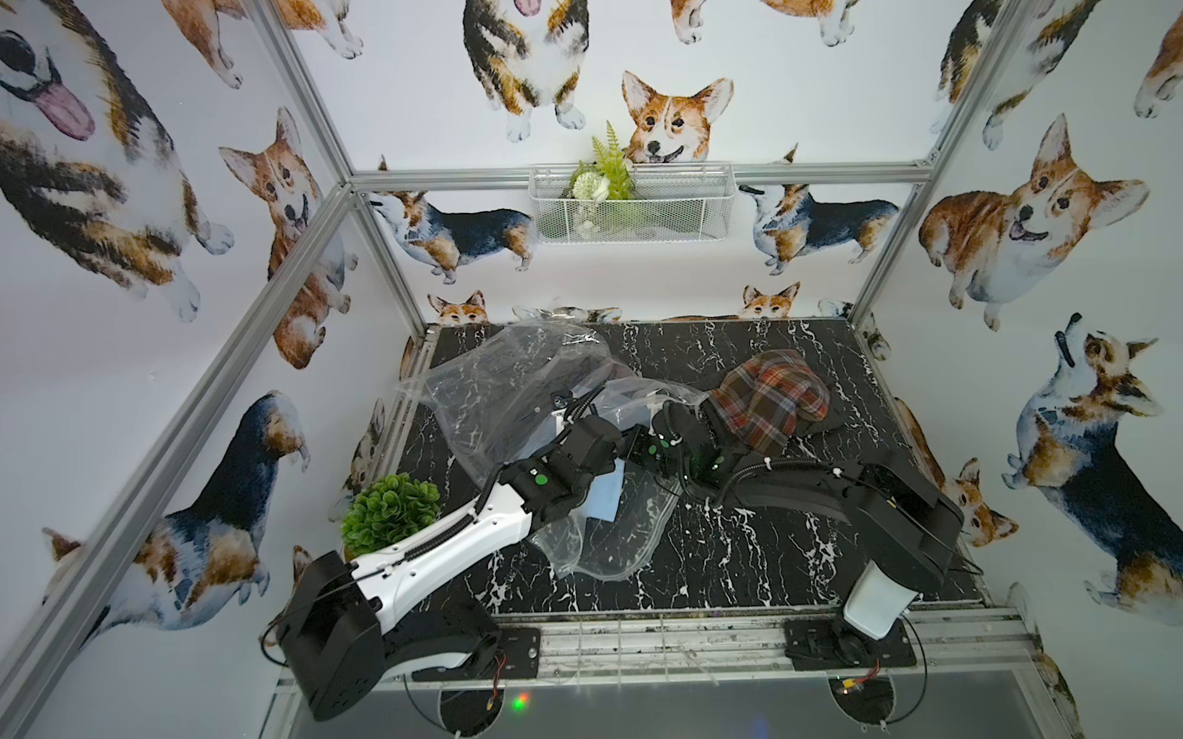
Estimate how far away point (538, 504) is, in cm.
54.0
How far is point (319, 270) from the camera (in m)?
0.859
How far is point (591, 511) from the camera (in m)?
0.833
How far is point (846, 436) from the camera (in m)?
1.024
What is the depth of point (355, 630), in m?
0.392
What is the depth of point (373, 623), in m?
0.398
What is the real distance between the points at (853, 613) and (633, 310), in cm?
84.7
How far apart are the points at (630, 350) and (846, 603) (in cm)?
71.6
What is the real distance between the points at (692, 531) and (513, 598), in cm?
34.9
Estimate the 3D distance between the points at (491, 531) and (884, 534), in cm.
40.7
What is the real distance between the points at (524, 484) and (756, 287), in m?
0.881
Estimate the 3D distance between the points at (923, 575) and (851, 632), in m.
0.248
